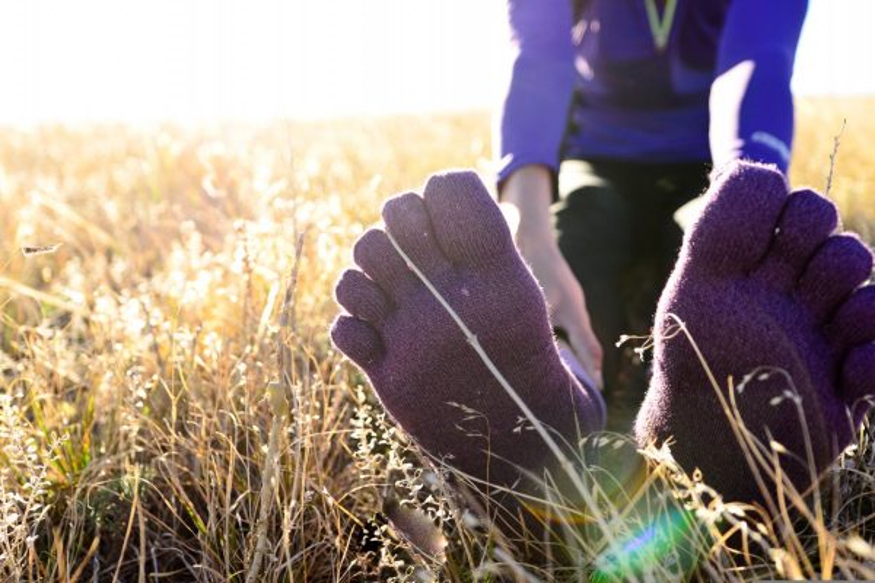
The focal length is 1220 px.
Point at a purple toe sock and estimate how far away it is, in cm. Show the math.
Location: (442, 350)
Opposite edges: (393, 198), (535, 472)
Apparent size = sqrt((535 - 393)^2 + (472 - 198)^2) = 309 px
Actual size: about 17.0 cm
Depth = focal length * actual size / apparent size = 1220 * 17.0 / 309 = 67.1 cm
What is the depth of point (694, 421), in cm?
64.3
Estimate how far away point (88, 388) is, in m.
0.78
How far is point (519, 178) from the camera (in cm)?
81.3
